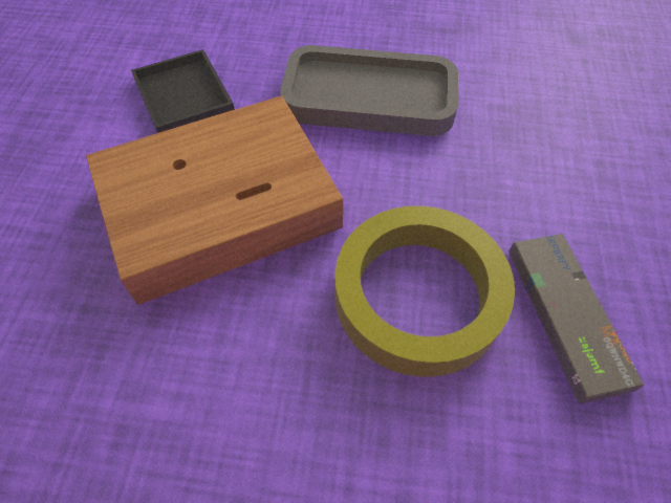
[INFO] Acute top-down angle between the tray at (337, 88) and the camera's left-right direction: 7 deg
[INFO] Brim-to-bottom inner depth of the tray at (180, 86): 0.8 centimetres
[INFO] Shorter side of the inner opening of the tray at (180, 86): 5.6 centimetres
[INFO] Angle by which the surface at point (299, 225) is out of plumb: 0 deg
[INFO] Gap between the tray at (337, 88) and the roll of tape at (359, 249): 8.8 centimetres
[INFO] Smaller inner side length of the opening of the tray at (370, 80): 5.8 centimetres
